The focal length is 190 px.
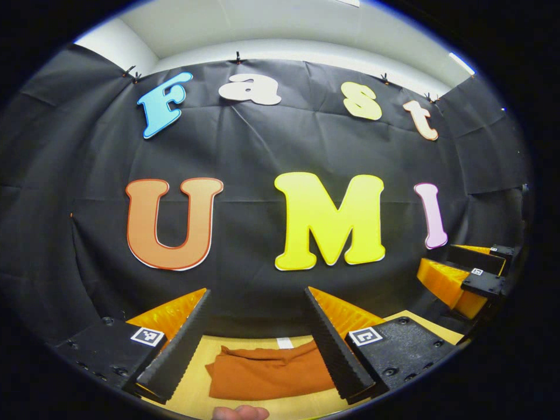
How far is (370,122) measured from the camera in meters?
0.59

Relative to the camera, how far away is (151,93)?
464 mm

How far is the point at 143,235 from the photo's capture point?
1.373 ft

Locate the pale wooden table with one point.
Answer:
(193,390)

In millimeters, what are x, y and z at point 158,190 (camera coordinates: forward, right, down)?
(445, -342, -66)

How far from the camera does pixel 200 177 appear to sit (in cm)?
47.1

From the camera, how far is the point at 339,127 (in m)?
0.55

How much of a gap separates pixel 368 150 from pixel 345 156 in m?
0.11

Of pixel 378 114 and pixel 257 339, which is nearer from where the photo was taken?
pixel 257 339

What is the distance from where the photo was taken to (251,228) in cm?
46.6

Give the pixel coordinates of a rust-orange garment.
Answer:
(269,374)

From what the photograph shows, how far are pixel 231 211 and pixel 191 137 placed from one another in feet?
0.96

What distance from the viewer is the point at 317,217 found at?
1.586ft

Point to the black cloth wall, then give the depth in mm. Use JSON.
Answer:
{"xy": [263, 151], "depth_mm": 501}

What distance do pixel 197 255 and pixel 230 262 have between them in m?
0.09

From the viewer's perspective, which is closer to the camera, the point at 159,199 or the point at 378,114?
the point at 159,199

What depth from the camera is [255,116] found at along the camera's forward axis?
0.51m

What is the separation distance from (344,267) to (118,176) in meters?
0.77

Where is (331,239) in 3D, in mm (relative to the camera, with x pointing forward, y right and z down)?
(483, 140, 89)

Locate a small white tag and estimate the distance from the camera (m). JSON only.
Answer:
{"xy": [285, 343], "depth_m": 0.470}
